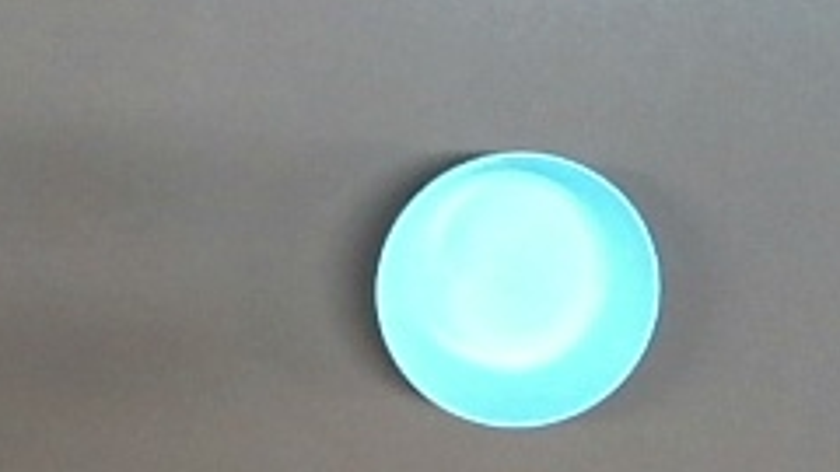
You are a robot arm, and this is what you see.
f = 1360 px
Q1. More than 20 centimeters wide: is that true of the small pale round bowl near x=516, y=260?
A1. no

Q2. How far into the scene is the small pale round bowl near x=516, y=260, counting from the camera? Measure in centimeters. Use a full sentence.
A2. Measured from the camera, the small pale round bowl near x=516, y=260 is 60.0 centimeters away.

